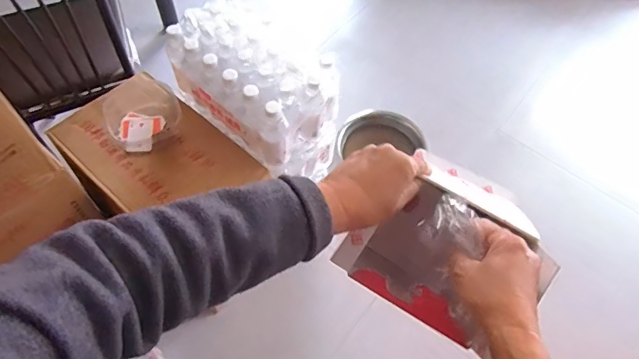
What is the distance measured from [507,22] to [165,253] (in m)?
2.434

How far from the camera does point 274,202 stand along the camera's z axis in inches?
14.10

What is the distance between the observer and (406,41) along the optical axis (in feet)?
6.945

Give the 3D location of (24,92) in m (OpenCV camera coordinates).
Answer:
(-0.858, -0.252, 1.279)

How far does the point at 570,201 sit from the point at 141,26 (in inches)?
74.04

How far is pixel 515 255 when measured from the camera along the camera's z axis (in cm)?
38.5

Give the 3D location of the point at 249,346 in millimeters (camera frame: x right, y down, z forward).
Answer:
(-203, 480, 1324)

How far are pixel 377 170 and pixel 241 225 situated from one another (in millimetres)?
136

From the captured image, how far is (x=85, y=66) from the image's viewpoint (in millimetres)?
1249

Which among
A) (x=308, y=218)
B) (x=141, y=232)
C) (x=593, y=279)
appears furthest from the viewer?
(x=593, y=279)

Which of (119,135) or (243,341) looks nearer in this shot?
(119,135)

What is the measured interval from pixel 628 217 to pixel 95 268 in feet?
6.504

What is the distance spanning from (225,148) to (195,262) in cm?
77.8

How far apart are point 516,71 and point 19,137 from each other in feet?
6.643

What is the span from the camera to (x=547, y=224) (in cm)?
187.4

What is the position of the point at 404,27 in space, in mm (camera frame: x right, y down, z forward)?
(406, -736, 2159)

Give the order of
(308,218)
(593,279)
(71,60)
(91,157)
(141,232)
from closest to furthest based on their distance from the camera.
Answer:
(141,232) < (308,218) < (91,157) < (71,60) < (593,279)

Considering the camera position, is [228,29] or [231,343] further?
[231,343]

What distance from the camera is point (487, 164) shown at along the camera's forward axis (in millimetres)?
1931

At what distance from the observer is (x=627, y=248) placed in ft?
5.717

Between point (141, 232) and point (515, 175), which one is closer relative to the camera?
point (141, 232)

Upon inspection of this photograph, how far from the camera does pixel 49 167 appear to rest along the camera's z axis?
2.714 ft

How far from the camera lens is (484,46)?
2.206 metres
